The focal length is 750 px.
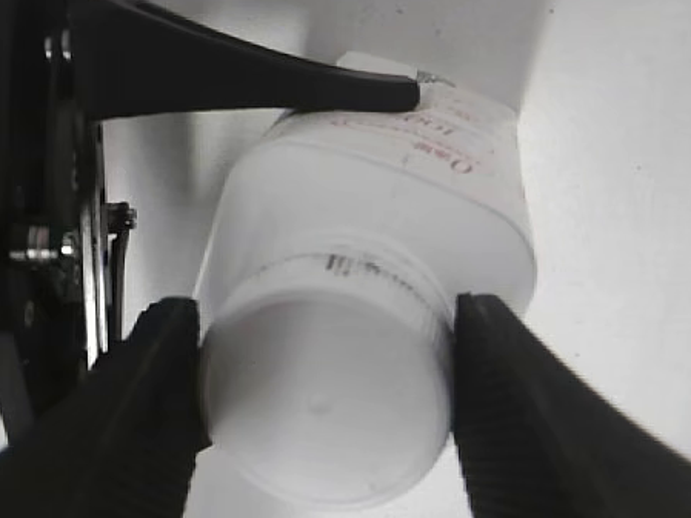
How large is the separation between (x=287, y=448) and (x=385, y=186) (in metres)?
0.04

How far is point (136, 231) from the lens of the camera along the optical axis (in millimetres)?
238

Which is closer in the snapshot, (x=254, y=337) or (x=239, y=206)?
(x=254, y=337)

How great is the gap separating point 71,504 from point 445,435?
0.179ft

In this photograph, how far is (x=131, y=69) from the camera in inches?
5.70

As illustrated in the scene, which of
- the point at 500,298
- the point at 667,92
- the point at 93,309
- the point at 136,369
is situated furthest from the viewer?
the point at 667,92

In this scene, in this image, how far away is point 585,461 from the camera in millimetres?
77

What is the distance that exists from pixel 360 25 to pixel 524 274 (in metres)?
0.10

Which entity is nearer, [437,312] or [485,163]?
[437,312]

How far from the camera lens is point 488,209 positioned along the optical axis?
0.396ft

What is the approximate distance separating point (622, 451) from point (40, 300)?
11.7cm

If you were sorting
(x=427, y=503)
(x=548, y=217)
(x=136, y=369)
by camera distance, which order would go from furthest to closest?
(x=427, y=503) > (x=548, y=217) > (x=136, y=369)

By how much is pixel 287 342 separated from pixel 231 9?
128mm

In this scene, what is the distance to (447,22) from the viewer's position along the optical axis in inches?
7.65

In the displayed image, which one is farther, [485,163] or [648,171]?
[648,171]

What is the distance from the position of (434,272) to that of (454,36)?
0.330 ft

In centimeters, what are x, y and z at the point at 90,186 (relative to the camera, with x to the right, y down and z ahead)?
(-5.4, -1.5, 15.8)

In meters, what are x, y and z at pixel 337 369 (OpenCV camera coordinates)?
(-0.001, 0.015, 0.103)

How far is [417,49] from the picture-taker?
0.20 metres

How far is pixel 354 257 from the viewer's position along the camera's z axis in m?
0.11

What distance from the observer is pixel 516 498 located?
0.09 metres

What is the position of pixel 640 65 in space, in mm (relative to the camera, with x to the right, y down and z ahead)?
(76, -50, 192)

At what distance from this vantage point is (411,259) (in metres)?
0.11
